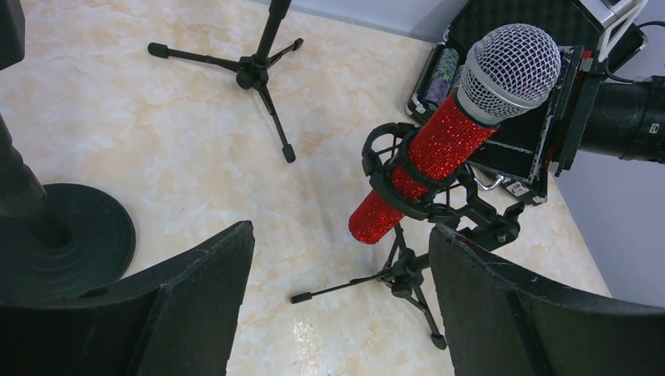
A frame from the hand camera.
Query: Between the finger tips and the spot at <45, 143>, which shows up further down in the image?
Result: The finger tips.
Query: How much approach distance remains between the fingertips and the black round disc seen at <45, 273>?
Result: 36 millimetres.
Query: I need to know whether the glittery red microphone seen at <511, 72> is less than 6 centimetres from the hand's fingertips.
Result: No.
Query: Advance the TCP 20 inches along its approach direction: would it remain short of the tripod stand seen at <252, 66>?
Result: No.
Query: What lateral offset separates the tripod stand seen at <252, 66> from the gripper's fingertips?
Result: Left 104 millimetres.
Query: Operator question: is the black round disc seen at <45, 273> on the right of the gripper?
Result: No.
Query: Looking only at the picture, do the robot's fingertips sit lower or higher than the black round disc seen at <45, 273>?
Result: Higher.
